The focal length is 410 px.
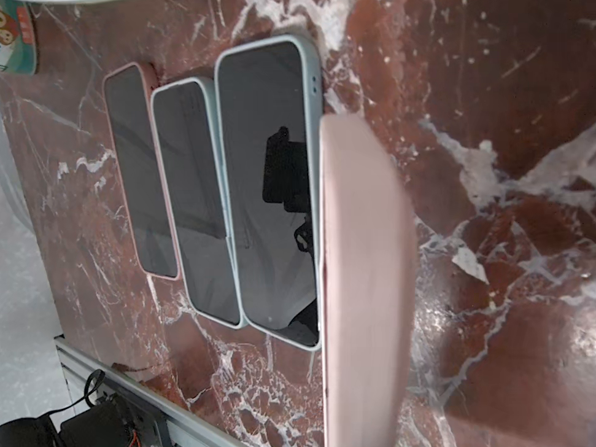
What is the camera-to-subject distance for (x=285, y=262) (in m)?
0.23

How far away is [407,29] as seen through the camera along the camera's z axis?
6.33 inches

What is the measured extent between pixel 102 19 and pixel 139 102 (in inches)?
3.58

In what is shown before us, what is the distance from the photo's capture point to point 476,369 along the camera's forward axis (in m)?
0.16

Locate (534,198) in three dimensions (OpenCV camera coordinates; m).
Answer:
(0.083, -0.008, 0.135)

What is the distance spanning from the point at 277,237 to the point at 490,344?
123 millimetres

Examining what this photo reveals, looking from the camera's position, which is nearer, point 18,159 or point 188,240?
point 188,240

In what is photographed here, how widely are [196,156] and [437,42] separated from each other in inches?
6.76

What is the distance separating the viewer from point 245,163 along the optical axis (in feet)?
0.79

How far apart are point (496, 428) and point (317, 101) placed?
157 mm

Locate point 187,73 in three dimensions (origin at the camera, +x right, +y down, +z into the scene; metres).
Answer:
(-0.068, -0.089, 0.286)

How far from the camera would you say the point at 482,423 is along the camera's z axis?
166mm

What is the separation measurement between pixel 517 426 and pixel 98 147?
411mm

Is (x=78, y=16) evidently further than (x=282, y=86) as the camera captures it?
Yes

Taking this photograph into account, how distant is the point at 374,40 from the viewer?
173mm

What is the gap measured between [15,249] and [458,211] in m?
0.78

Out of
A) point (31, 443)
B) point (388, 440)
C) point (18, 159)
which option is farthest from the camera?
point (18, 159)

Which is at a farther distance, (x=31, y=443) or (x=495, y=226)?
(x=31, y=443)

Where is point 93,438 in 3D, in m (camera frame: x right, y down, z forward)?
(-0.219, 0.221, 0.481)

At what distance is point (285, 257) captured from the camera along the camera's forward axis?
0.764 ft

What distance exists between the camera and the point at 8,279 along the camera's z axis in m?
0.73

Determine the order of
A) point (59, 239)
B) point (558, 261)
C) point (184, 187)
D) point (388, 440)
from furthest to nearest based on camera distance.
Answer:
1. point (59, 239)
2. point (184, 187)
3. point (558, 261)
4. point (388, 440)

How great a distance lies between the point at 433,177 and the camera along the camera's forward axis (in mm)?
164
